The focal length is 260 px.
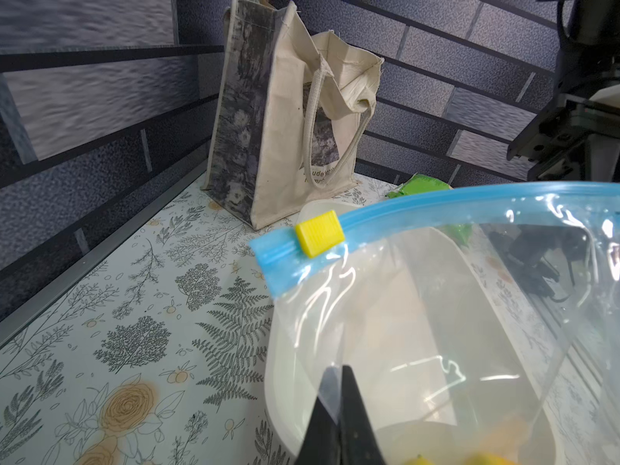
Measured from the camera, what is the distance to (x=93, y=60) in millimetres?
342

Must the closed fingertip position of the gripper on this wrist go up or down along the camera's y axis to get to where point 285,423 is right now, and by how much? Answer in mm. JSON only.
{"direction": "down", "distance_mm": 79}

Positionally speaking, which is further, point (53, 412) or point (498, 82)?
point (498, 82)

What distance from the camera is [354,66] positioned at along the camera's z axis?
52.5cm

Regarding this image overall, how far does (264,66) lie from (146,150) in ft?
0.784

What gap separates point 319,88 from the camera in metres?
0.401

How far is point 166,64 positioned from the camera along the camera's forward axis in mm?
468

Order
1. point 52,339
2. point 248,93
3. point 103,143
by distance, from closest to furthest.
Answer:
point 52,339 → point 103,143 → point 248,93

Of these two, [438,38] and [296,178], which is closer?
[296,178]

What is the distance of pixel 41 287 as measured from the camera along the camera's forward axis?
34.8 centimetres

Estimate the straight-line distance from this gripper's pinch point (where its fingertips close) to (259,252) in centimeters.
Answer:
5.2

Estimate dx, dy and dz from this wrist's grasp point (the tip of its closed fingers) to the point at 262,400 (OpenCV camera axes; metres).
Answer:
(-0.056, 0.109, 0.176)

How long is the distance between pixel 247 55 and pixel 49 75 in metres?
0.252

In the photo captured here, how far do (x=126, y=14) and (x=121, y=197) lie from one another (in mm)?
236

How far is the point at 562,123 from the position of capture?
178 mm

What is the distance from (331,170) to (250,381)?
0.415 meters

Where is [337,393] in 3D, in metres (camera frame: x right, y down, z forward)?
(0.009, 0.045, 0.078)

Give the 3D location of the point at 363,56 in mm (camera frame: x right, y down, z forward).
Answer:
(109, -331, 514)

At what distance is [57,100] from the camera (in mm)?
314

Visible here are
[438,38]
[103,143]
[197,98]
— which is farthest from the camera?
[438,38]

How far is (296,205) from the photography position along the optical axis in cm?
53.0

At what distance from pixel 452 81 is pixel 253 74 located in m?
0.539

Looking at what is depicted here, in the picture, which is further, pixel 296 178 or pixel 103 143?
pixel 296 178

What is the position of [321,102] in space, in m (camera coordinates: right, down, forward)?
(0.023, -0.212, 0.452)

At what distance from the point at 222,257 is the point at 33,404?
0.219m

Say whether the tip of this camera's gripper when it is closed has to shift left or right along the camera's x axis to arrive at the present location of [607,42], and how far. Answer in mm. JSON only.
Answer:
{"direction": "right", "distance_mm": 220}

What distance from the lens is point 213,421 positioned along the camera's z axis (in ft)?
0.829
